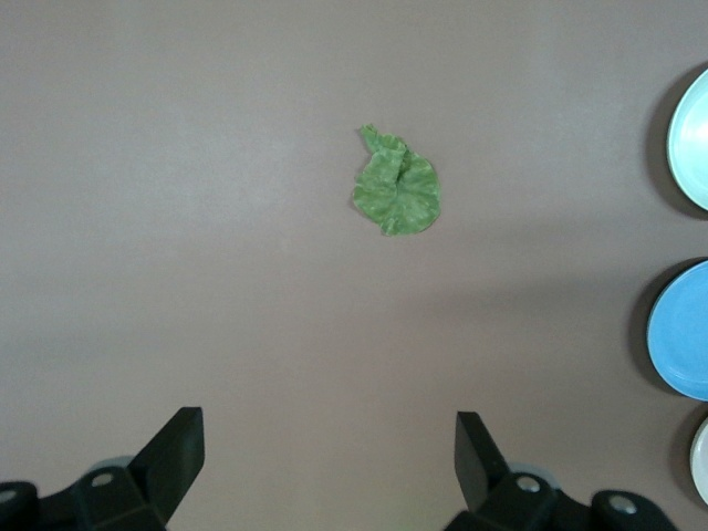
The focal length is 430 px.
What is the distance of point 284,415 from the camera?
0.62 meters

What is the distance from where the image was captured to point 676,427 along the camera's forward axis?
0.60m

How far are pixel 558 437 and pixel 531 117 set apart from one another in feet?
1.45

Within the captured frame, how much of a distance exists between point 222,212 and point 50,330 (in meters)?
0.31

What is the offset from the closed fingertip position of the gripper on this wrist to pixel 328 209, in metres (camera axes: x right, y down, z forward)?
(-0.029, -0.142, 0.402)

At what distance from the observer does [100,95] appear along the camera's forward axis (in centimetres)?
55.2

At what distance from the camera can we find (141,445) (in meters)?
0.63

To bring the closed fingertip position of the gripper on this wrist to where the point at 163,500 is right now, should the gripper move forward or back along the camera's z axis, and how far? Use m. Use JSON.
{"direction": "back", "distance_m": 0.044}

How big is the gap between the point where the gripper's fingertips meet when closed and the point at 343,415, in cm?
47.1

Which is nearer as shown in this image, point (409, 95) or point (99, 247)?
point (409, 95)

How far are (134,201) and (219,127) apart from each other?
0.15 m

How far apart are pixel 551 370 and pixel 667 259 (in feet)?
0.69

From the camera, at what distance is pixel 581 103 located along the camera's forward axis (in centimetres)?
53.4

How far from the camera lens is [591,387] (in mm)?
594

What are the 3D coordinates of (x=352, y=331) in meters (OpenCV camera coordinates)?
(-0.007, 0.084, 0.592)

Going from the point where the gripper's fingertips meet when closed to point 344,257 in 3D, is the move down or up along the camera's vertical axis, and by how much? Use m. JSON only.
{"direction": "up", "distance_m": 0.080}

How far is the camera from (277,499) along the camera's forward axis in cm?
63.8

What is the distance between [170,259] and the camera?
1.917 ft

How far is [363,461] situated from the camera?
24.52 inches

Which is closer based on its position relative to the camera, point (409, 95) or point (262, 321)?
point (409, 95)

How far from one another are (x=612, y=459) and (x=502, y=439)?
16.0 cm

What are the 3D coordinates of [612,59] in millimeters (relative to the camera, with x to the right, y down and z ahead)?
(315, -261, 525)

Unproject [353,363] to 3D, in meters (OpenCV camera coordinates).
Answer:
(-0.006, 0.130, 0.599)

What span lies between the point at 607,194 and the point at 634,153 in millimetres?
59

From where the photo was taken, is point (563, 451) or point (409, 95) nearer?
point (409, 95)
